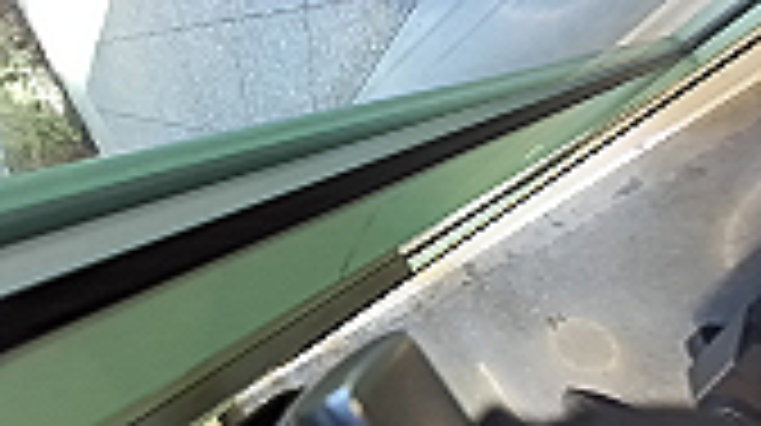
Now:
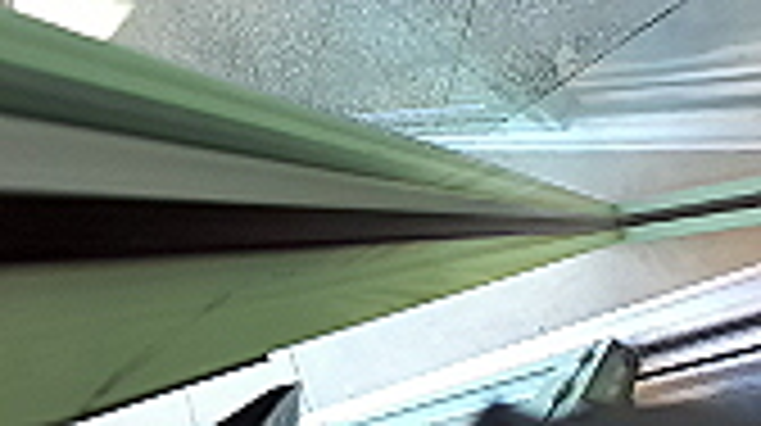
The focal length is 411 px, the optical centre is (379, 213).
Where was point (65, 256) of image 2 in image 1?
on the gripper
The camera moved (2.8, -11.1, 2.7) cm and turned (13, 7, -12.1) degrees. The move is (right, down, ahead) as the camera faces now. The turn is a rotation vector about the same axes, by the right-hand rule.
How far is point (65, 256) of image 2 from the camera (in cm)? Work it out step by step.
Same point in image 1: it moves with the camera, so can't triangulate
Depth by eye ≈ 9.8 cm
